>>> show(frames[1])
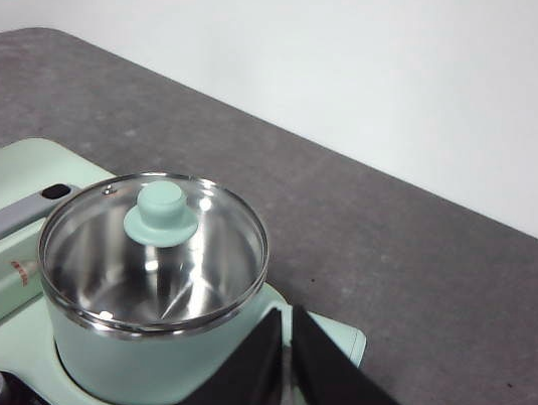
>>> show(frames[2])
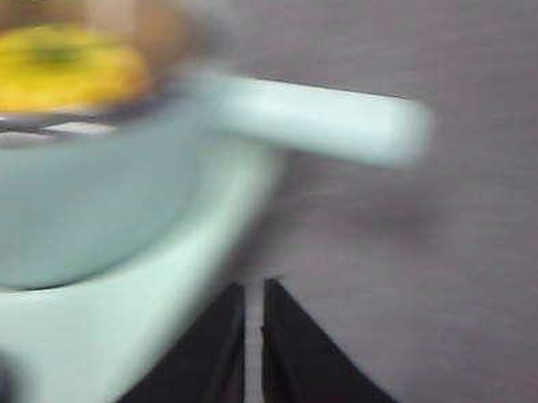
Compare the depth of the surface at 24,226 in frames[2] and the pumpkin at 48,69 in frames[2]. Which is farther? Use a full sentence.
Of the two, the surface at 24,226 in frames[2] and the pumpkin at 48,69 in frames[2], the farther is the pumpkin at 48,69 in frames[2].
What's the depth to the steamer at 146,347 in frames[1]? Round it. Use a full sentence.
The range from the camera to the steamer at 146,347 in frames[1] is 11 in.
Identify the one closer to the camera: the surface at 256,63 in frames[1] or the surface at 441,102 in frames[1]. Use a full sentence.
Of the surface at 256,63 in frames[1] and the surface at 441,102 in frames[1], the lower depth value goes to the surface at 441,102 in frames[1].
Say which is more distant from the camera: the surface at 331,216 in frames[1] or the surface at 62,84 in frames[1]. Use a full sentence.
Between the surface at 62,84 in frames[1] and the surface at 331,216 in frames[1], the one that lies farther from the camera is the surface at 62,84 in frames[1].
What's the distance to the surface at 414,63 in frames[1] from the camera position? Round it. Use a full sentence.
Measured from the camera, the surface at 414,63 in frames[1] is 25 in away.
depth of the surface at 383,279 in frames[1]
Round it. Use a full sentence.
From the lens, the surface at 383,279 in frames[1] is about 21 in away.
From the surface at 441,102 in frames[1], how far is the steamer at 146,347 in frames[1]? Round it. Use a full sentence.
The Euclidean distance from the surface at 441,102 in frames[1] to the steamer at 146,347 in frames[1] measures 21 in.
